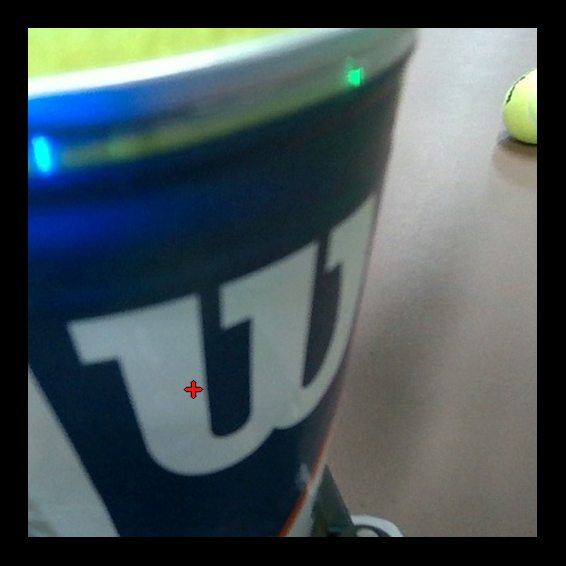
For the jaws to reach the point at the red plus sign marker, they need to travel one centimetre right, six centimetres up and nine centimetres back.
